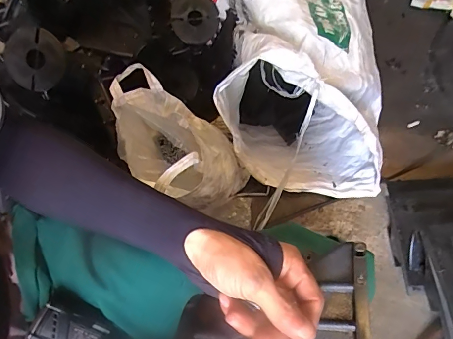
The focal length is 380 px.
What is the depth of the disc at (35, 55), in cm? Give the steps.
Edges: (34, 26), (34, 92)
Real size ~ 13.0 cm
Apparent size = 92 - 26 = 66 px
Depth = focal length * real size / apparent size = 380 * 13.0 / 66 = 74.8 cm
